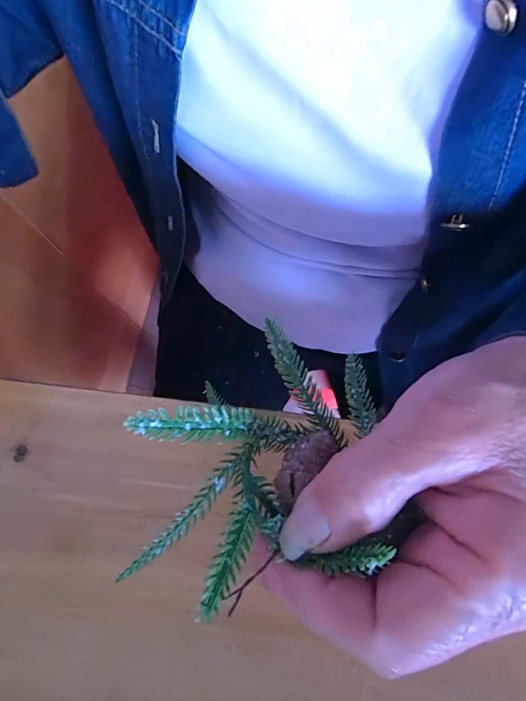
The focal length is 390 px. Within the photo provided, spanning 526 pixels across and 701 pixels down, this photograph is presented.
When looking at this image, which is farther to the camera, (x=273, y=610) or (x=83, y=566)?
(x=83, y=566)

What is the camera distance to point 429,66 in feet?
0.54

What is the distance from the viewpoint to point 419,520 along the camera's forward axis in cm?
11.4

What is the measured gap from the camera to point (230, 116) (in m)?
0.20

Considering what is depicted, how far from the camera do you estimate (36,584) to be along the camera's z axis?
209mm

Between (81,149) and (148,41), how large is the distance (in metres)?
0.55

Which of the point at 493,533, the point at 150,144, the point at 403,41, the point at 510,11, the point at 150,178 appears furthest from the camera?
the point at 150,178

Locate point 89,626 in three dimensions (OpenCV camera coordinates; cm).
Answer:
(-9.1, 14.5, 20.3)

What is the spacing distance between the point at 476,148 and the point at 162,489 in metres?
0.23

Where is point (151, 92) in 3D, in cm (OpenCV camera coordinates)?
(-5.8, -13.6, 20.3)

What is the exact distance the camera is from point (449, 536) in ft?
0.34

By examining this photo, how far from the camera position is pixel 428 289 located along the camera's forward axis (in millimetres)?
269

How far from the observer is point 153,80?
197 mm

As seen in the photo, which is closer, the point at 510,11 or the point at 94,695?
the point at 510,11

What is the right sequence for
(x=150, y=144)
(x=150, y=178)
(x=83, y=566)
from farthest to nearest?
1. (x=150, y=178)
2. (x=150, y=144)
3. (x=83, y=566)

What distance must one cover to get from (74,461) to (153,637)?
102 mm

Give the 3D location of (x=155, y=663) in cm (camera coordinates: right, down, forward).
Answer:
(-5.5, 15.9, 19.7)

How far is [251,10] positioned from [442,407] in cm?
18.0

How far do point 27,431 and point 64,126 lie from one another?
549 mm

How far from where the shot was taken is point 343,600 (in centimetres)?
10.7

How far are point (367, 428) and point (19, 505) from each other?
197mm

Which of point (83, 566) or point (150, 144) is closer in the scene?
point (83, 566)

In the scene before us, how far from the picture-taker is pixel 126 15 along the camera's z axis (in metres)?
0.18
